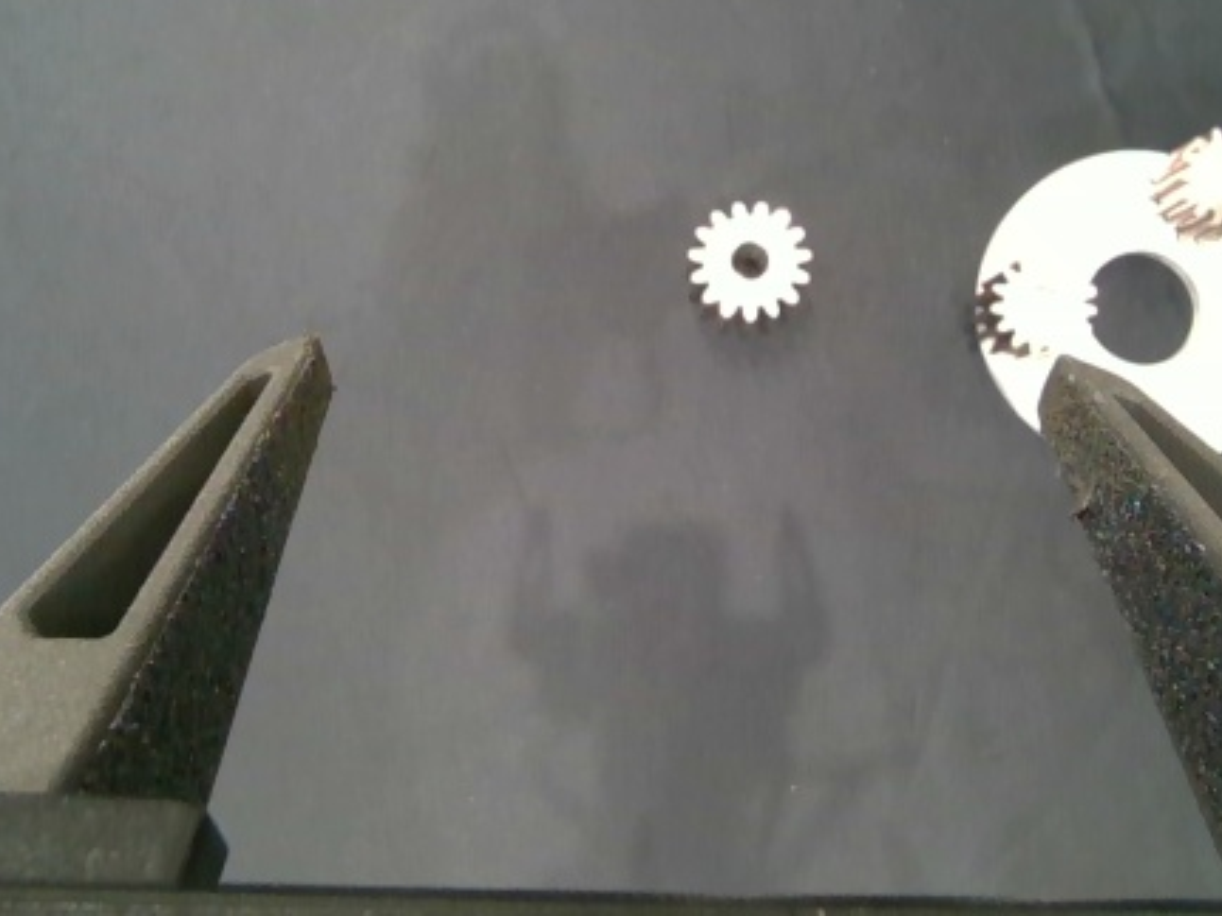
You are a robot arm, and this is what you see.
Q: Would cropping away the left half of the photo leave the white disc in it?
A: Yes.
Q: Which side should I shove the white disc from, left or right, so it slides out of the frame across the closer side edge?
A: Left.
